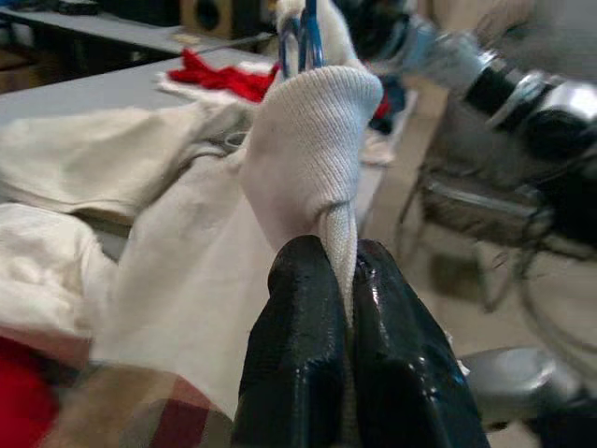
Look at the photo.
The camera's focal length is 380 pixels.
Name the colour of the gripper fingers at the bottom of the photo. The gripper fingers are black.
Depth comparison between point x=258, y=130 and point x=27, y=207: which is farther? point x=27, y=207
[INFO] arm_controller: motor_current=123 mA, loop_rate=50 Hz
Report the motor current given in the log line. The motor current is 123 mA.
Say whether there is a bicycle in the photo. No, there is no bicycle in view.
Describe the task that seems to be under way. A robot seems to be handling a piece of fabric, possibly to hang it up or sort it.
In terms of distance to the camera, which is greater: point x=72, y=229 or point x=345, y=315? point x=72, y=229
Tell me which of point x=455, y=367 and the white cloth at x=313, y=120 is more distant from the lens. white cloth at x=313, y=120
